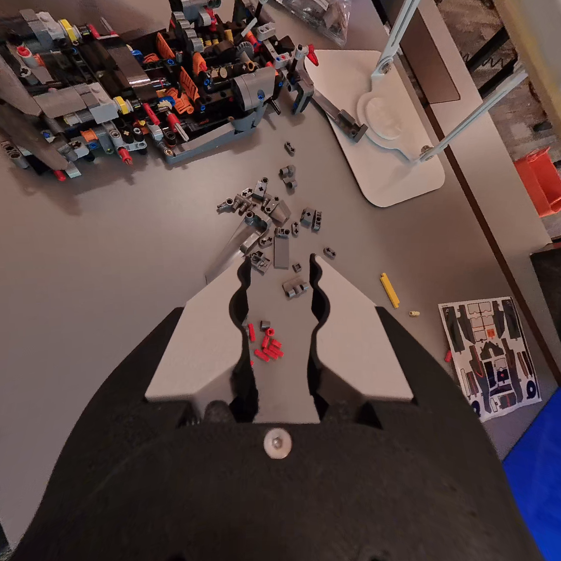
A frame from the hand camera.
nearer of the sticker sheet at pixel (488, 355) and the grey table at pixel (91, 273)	The grey table.
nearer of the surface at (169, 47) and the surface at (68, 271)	The surface at (68, 271).
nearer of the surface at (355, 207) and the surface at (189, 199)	The surface at (189, 199).
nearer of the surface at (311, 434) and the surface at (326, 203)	The surface at (311, 434).
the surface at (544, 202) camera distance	1476mm.
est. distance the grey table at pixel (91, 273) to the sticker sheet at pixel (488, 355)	460mm.
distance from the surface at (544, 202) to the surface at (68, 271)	2282mm.
